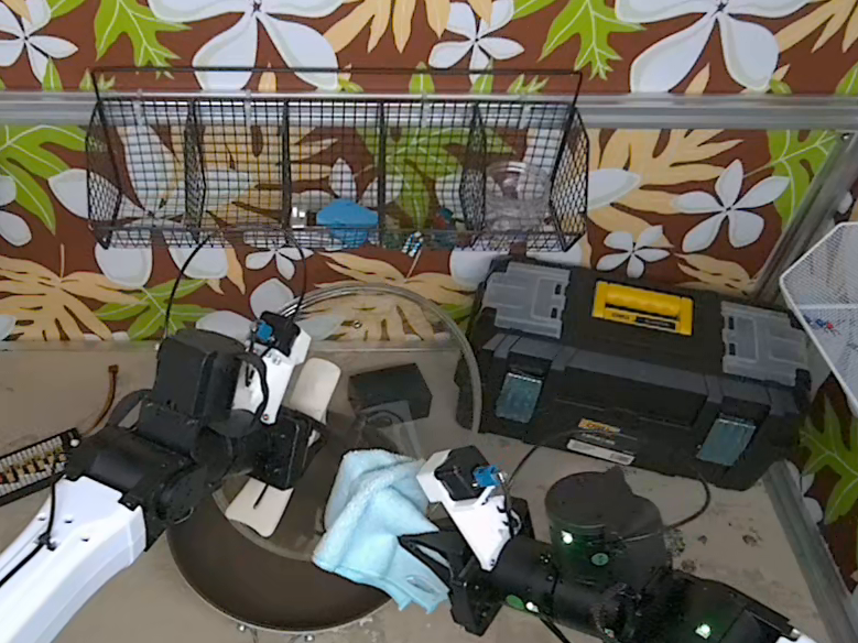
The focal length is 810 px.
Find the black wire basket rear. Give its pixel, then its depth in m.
(389, 160), 0.996 m
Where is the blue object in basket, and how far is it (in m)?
(350, 222), 0.966 m
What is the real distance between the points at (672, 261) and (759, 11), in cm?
34.7
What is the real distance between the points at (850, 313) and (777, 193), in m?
0.18
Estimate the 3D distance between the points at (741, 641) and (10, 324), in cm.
108.5
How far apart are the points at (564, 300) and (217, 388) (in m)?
0.59
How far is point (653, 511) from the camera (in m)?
0.52
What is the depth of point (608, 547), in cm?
52.6
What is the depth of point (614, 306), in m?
1.04
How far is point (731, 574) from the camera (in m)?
0.99
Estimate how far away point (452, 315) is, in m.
1.20
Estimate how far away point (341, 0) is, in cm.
87.2
